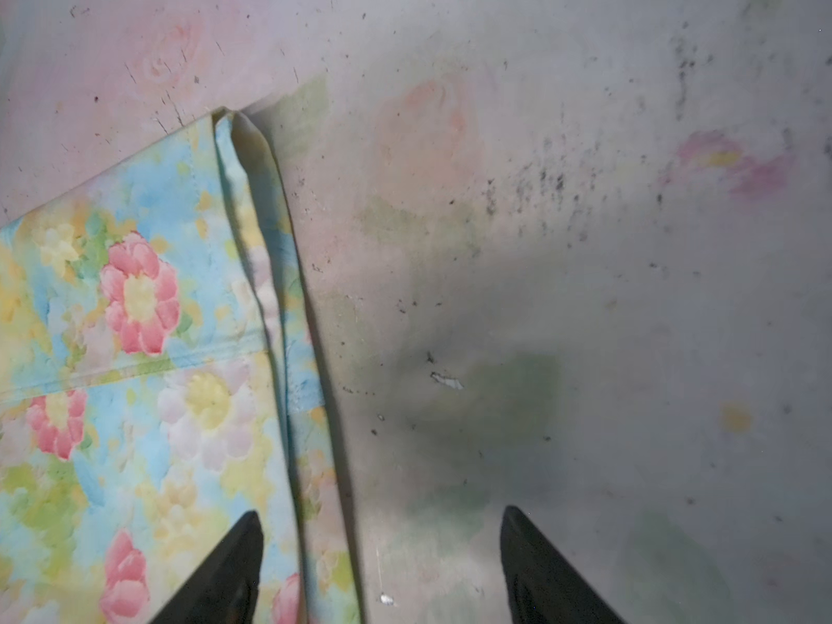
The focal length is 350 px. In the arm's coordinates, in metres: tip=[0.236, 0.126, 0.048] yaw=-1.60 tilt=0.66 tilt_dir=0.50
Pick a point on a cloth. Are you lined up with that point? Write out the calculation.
Cloth: at (95, 393)
Where the gripper would land if lowered vertically: (409, 481)
Gap right in the picture ≈ -0.157 m
Gap up in the picture ≈ 0.027 m
Picture right, in the arm's axes = (cos(yaw), sin(yaw)) = (cos(-1.60), sin(-1.60)) = (-0.029, -1.000)
Picture up, in the arm's axes = (-sin(yaw), cos(yaw)) = (1.000, -0.029)
Move = gap right · picture right + gap up · picture up = -0.157 · (-0.029, -1.000) + 0.027 · (1.000, -0.029) = (0.032, 0.156) m
Target = tip + move = (0.236, 0.126) + (0.032, 0.156) = (0.268, 0.282) m
Length of the move = √(0.032² + 0.156²) = 0.159 m
Lined up (within 0.02 m)? 0.159 ≥ 0.02, so no
